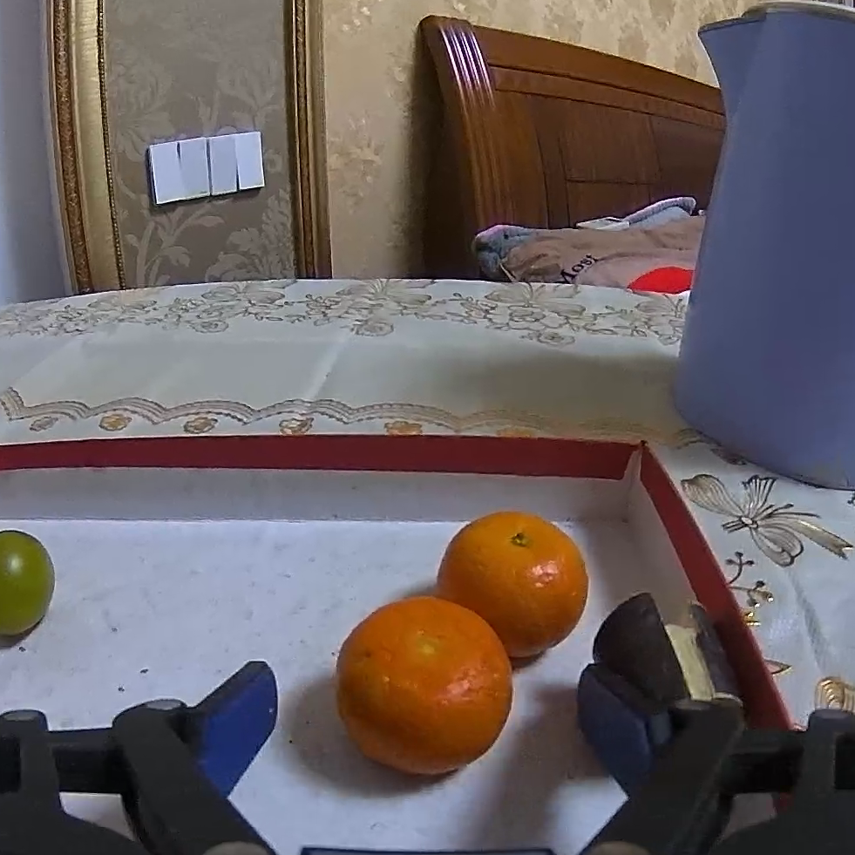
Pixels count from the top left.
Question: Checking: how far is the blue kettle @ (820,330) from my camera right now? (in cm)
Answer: 24.8 cm

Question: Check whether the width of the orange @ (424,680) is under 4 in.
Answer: yes

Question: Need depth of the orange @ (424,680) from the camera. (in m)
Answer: 0.140 m

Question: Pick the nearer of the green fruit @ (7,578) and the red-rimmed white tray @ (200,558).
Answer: the green fruit

